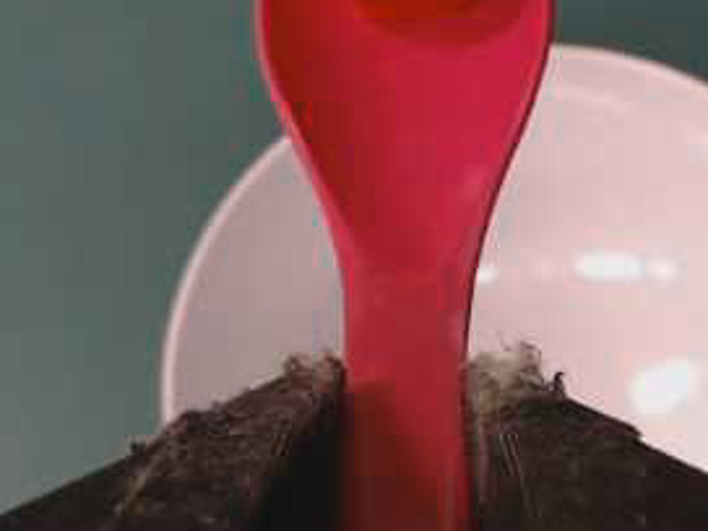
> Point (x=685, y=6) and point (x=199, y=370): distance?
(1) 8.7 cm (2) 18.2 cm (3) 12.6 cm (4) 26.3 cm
2
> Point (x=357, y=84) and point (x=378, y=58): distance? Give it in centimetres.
0.3 cm
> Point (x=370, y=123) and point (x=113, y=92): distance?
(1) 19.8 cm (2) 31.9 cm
2
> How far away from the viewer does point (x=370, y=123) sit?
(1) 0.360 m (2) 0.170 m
2
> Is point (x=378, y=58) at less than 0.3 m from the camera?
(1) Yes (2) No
1
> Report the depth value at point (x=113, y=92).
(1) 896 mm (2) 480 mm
2
